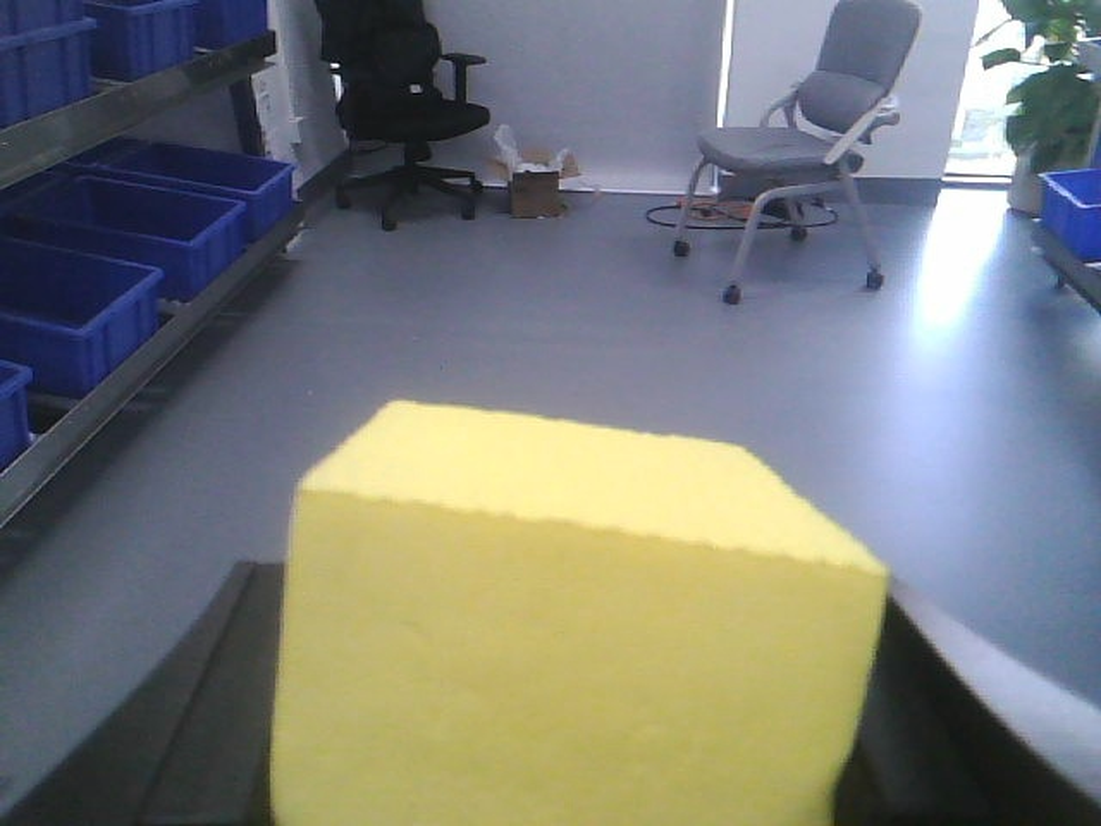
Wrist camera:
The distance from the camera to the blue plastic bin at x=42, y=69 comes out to 159.9 centimetres.
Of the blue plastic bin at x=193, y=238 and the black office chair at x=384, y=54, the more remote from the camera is the black office chair.
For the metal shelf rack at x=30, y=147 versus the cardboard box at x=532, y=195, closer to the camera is the metal shelf rack.
